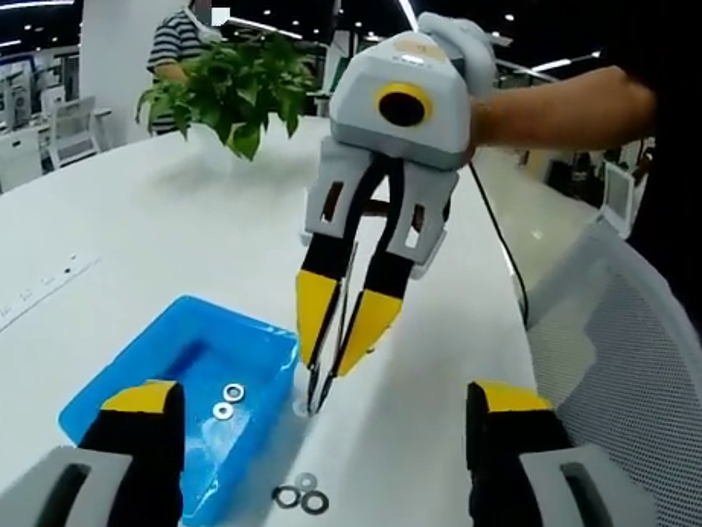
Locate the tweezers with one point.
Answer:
(314, 398)

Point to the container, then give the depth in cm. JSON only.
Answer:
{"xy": [195, 434], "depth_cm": 20.1}

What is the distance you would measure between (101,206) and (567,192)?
552.8cm

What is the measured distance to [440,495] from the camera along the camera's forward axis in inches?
7.45

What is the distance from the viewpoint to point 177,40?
975mm

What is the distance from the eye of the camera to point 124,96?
2066 millimetres

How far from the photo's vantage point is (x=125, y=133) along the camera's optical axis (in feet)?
7.214

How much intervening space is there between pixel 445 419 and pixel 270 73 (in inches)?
25.94

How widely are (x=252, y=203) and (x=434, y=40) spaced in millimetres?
496

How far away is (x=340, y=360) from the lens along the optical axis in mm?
157

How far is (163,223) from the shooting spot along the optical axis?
18.42 inches

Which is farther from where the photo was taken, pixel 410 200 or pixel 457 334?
pixel 457 334

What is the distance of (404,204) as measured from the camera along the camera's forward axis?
0.581ft

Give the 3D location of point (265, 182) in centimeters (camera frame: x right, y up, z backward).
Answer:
(-19.0, 18.3, -68.9)

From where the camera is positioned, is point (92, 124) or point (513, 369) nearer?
point (513, 369)

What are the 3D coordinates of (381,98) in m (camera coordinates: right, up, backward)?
(0.016, 0.078, -0.138)

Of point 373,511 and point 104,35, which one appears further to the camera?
point 104,35

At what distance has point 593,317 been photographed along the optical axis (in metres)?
0.297

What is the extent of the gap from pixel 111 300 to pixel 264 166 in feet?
1.901
